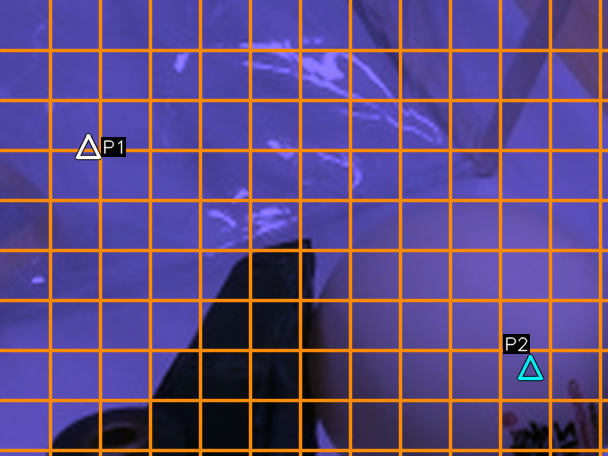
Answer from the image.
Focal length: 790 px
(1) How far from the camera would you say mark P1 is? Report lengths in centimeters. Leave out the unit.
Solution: 32.4
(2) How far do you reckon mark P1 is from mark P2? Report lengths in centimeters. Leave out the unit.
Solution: 28.1
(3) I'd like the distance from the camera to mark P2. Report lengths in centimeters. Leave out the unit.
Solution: 6.7
